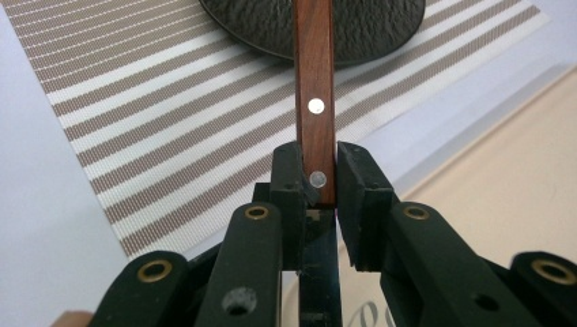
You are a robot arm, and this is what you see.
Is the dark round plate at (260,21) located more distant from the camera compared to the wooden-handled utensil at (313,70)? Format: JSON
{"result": true}

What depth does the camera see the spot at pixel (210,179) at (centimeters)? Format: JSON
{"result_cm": 19.6}

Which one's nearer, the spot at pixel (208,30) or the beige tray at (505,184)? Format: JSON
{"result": "beige tray at (505,184)"}

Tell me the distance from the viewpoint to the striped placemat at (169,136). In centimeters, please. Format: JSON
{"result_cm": 20.6}

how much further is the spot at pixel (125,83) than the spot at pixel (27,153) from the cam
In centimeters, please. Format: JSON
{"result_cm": 3.0}

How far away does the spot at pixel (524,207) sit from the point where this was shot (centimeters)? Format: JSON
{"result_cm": 21.0}

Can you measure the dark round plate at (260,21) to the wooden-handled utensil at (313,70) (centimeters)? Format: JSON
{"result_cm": 17.2}

